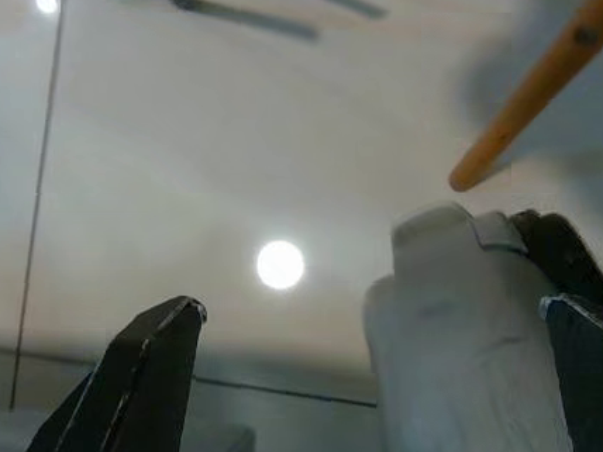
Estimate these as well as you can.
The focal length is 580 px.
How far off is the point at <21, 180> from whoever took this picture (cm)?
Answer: roughly 65.7 centimeters
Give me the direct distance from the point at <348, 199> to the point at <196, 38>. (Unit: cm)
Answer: roughly 24.8 centimeters
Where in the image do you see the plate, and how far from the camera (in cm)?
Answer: not in view
